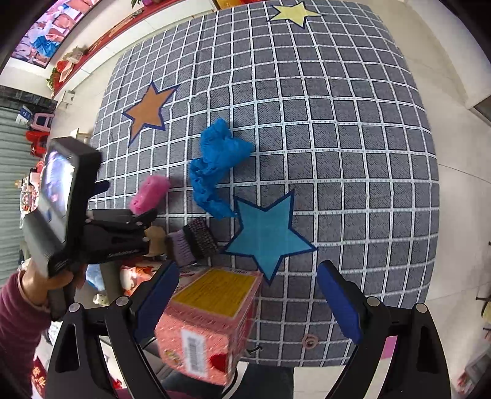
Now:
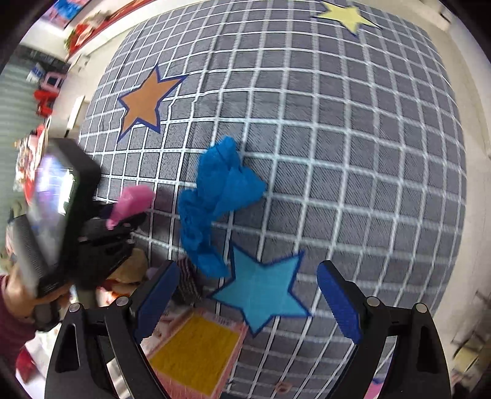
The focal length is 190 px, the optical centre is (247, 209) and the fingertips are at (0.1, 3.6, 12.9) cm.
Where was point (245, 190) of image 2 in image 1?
[238, 149]
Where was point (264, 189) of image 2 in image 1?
[253, 150]
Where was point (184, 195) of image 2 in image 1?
[192, 164]
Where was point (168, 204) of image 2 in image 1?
[180, 180]
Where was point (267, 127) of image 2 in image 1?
[246, 108]
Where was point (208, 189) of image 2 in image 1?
[210, 154]
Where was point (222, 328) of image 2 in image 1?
[238, 275]
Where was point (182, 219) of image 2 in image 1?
[193, 184]
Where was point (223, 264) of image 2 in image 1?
[230, 209]
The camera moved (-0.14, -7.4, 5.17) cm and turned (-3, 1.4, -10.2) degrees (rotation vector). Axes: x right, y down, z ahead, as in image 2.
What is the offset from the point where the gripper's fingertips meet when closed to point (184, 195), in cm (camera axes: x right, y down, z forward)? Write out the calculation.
Same point in image 1: (192, 164)
Lens distortion: too large to triangulate
Estimated depth ≈ 19.2 cm
Right of the camera ≈ -6.6 cm
Down from the camera ≈ -1.4 cm
From the fingertips = (right, down, depth) - fingertips = (-6.6, -1.4, 19.2) - (0.1, 3.6, 12.9) = (-6.7, -5.0, 6.3) cm
Between the fingers? no
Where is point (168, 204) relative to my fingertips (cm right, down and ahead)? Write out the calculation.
Same point in image 1: (180, 180)
Lens distortion: small
Without the rotation = (180, 180) rotated by (3, -1.4, 10.2) degrees = (181, 157)
Parallax in y = 157 - 204 = -47 px
Pixels from centre = 157 - 209 = -52 px
Depth = (focal length * move down - pixels from centre * move ahead) / parallax = (190 * (-7.4) - (-52) * 5.17) / (-47) = (-1406 - (-268.84)) / (-47) = -1137.16 / (-47) = 24.2 cm
Right of the camera ≈ -10.8 cm
Down from the camera ≈ -0.7 cm
From the fingertips = (right, down, depth) - fingertips = (-10.8, -0.7, 24.2) - (0.1, 3.6, 12.9) = (-10.9, -4.3, 11.3) cm
Between the fingers? no
